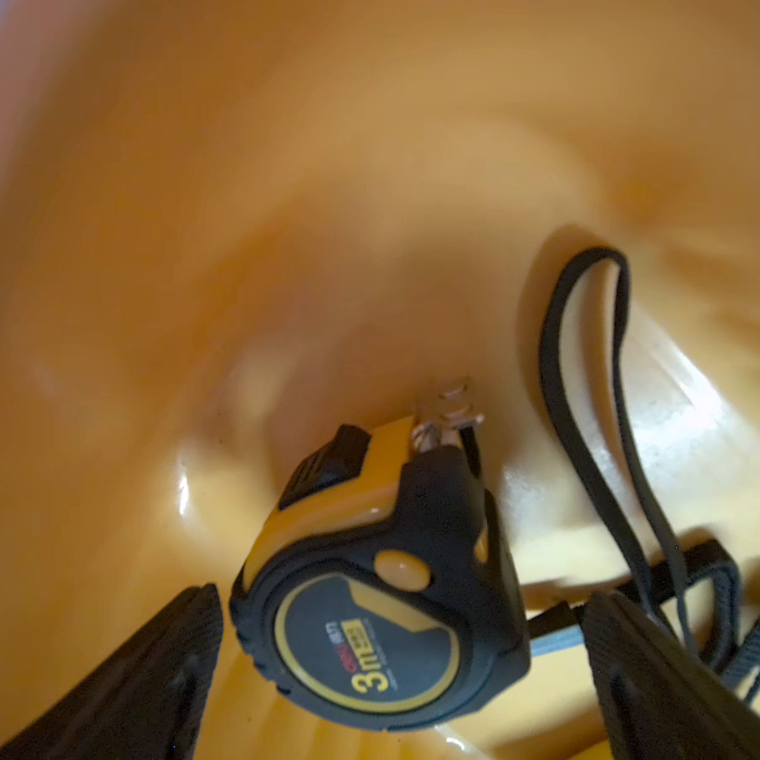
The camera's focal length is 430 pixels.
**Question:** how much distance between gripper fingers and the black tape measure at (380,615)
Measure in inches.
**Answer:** 0.7 in, roughly.

